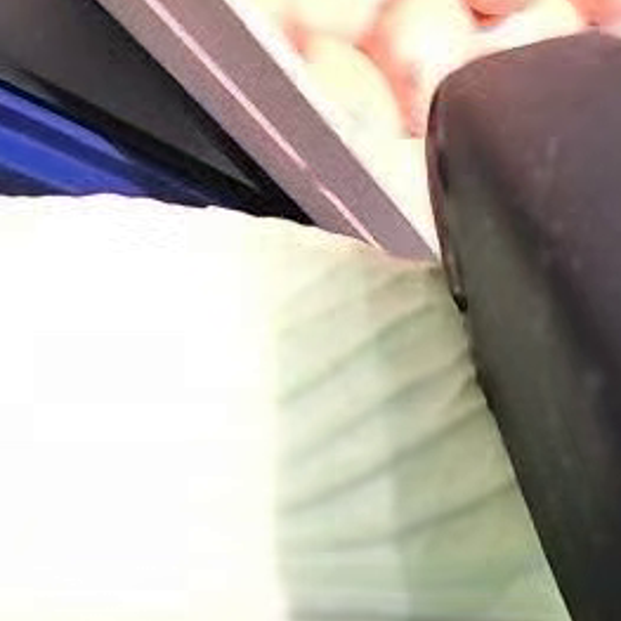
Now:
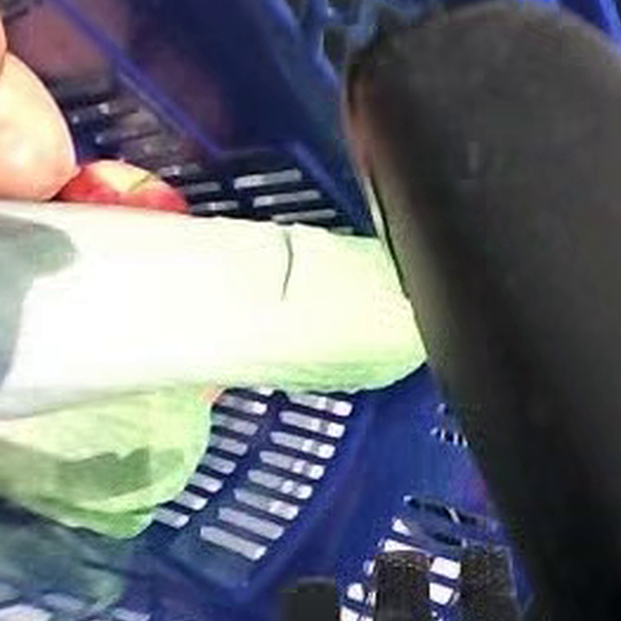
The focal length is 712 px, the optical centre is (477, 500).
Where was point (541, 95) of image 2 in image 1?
moved
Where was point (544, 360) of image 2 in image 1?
on the gripper
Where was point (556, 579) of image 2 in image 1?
on the gripper
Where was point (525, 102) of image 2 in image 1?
moved
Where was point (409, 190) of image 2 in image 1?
on the gripper
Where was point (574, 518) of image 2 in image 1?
on the gripper
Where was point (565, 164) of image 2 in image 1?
moved
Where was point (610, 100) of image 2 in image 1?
on the gripper
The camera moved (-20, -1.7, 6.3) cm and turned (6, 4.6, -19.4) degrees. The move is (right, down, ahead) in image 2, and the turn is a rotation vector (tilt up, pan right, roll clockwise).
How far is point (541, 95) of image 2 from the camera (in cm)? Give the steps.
Same point in image 1: it moved, so can't triangulate
Depth by eye ≈ 7.3 cm
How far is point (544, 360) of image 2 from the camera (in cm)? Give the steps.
Same point in image 1: it moves with the camera, so can't triangulate
Depth by eye ≈ 6.4 cm
